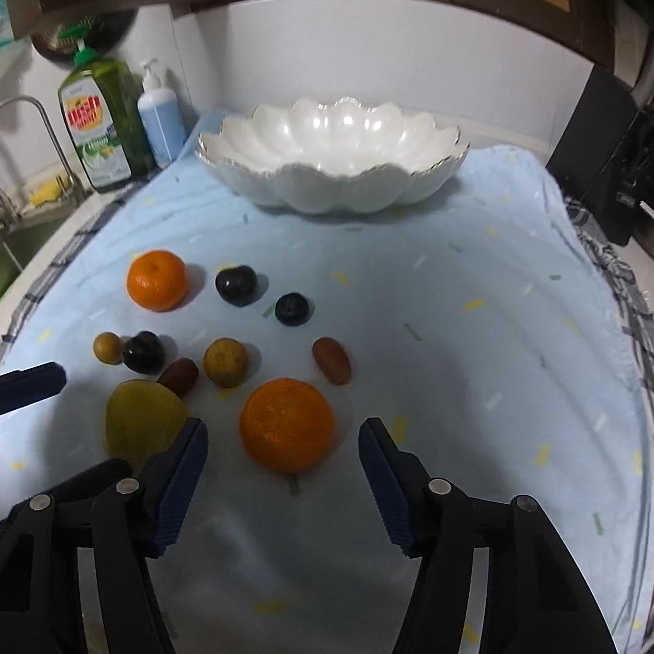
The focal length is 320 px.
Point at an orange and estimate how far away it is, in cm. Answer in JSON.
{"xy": [287, 425], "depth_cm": 12.8}
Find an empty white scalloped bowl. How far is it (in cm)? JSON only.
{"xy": [331, 157], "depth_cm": 35.2}
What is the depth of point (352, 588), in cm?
10.4
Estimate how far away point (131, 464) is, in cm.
12.6
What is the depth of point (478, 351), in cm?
17.0
